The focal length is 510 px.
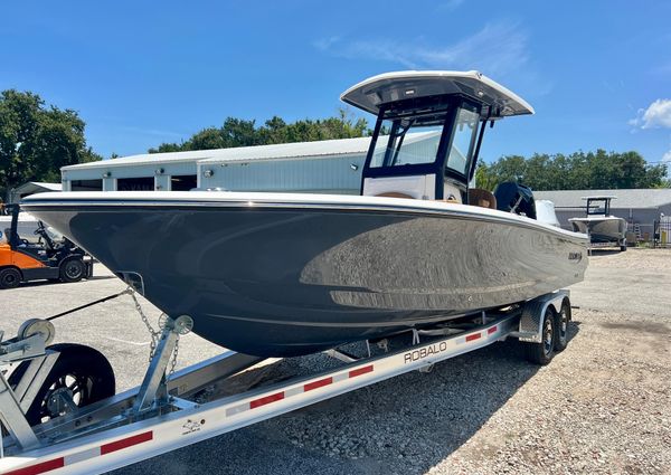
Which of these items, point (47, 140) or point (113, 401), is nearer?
point (113, 401)

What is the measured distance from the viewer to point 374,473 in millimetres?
2896

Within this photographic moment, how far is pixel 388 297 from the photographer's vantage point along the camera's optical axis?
3.23m

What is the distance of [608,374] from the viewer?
4.61 meters

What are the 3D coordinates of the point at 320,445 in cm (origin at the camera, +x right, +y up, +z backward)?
(-10, -132, -325)

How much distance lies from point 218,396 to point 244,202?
6.99 ft

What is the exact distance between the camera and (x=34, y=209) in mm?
2424

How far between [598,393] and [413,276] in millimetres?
2114

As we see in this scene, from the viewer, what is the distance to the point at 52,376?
291 centimetres

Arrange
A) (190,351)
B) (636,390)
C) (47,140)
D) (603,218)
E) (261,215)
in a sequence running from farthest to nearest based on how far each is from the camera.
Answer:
1. (47,140)
2. (603,218)
3. (190,351)
4. (636,390)
5. (261,215)

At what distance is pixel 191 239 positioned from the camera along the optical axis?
245cm

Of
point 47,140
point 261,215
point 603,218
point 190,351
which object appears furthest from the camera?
point 47,140

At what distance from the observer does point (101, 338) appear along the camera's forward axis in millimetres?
5852

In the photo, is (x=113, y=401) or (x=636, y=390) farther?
(x=636, y=390)

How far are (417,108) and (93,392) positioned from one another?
3494 mm

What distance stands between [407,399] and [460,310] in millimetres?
815

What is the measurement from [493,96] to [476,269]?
1.88 meters

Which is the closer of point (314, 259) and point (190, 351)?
point (314, 259)

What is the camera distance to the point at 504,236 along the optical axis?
3.82m

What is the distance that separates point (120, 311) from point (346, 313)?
5398 mm

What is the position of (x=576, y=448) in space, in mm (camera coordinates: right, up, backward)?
(1496, -1312, -3195)

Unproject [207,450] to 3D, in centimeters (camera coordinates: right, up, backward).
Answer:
(-79, -132, -319)

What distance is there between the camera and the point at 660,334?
19.9 ft
